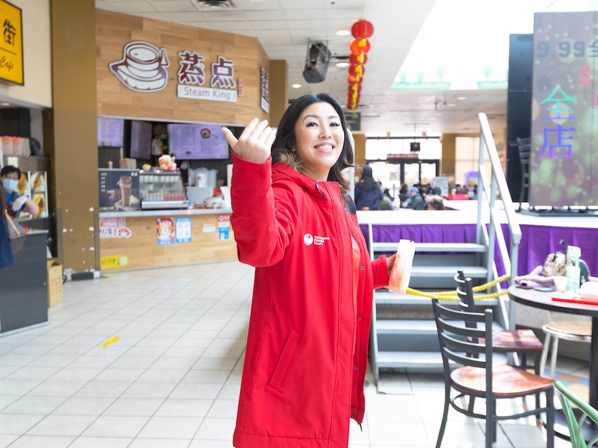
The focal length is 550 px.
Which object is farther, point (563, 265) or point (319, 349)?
point (563, 265)

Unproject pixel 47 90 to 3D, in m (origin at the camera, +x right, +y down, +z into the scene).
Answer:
(-3.43, -1.82, 7.52)

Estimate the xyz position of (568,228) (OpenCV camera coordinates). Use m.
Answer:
(2.21, 0.04, 4.44)

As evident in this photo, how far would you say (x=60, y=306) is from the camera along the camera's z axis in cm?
620

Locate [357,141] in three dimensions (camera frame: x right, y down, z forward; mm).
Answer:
(2979, -4209, 27760)

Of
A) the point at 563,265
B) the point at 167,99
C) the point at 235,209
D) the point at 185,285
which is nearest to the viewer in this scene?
the point at 235,209

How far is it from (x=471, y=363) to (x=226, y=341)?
2830 millimetres

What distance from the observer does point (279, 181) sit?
1348 millimetres

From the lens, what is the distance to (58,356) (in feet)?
14.6

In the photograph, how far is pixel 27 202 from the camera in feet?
19.0

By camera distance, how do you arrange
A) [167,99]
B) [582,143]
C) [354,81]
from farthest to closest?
[354,81] > [167,99] > [582,143]

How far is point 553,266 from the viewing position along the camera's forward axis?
10.8ft

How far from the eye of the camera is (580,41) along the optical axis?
6027 mm

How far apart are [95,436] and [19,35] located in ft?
17.9

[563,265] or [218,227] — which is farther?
[218,227]

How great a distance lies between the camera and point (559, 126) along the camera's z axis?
5.96m

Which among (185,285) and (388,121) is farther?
(388,121)

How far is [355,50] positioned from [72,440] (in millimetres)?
7341

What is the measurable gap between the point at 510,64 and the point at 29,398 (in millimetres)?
8026

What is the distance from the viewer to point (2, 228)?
13.8 ft

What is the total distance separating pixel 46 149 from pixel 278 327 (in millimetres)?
7513

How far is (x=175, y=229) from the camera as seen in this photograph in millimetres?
9088

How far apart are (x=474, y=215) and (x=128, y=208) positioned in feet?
17.2
